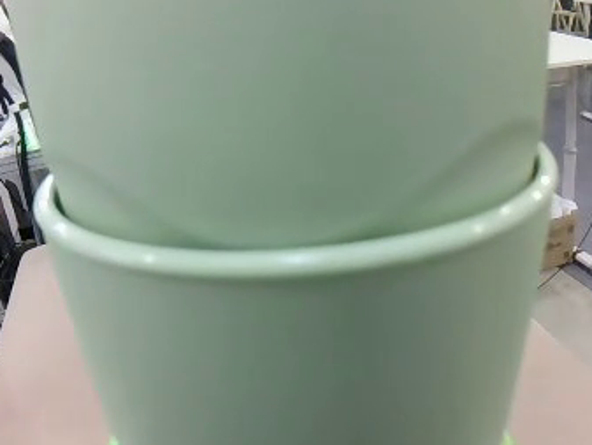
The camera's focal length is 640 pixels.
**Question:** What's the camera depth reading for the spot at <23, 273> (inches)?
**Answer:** Around 36.1 in

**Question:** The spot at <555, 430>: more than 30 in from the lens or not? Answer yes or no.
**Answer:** No

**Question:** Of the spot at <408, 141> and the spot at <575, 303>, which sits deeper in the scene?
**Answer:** The spot at <575, 303>

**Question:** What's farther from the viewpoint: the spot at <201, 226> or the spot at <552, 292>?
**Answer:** The spot at <552, 292>

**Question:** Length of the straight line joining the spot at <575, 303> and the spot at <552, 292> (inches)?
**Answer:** Around 4.3 in

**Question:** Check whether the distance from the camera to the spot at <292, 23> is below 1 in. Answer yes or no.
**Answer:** No

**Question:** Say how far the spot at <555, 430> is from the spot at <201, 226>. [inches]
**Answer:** Around 20.5 in

